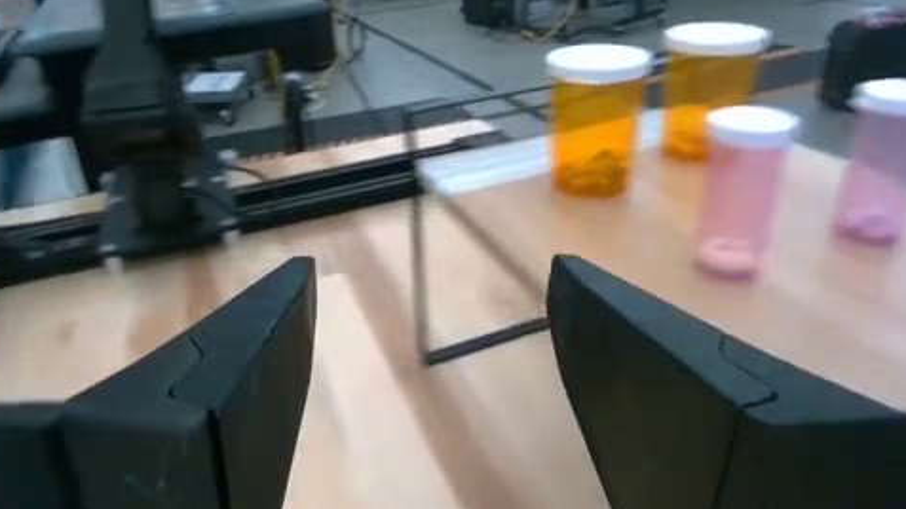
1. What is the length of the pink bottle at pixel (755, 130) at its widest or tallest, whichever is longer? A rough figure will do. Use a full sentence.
The estimate for the length of the pink bottle at pixel (755, 130) is 6 cm.
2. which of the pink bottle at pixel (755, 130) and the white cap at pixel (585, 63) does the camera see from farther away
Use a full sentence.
Between the white cap at pixel (585, 63) and the pink bottle at pixel (755, 130), the one that lies farther from the camera is the white cap.
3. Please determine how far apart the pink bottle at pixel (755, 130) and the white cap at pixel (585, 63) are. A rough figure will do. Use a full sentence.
Going straight from the pink bottle at pixel (755, 130) to the white cap at pixel (585, 63) covers 9 cm.
